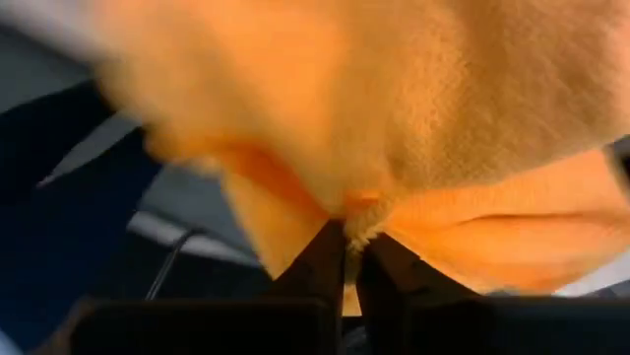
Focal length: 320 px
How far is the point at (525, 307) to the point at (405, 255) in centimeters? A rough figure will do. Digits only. 4
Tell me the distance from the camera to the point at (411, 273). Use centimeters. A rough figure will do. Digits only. 7
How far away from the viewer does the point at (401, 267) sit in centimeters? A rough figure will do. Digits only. 7
